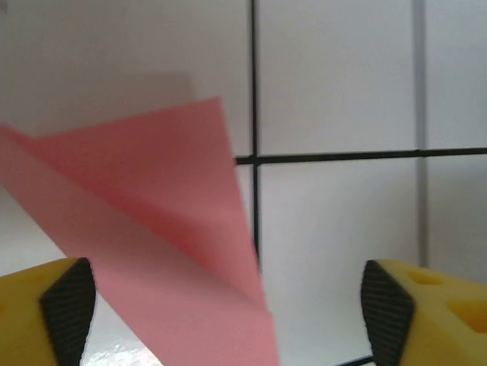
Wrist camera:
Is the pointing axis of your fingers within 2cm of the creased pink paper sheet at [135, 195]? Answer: No.
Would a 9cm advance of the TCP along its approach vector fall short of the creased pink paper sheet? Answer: No.
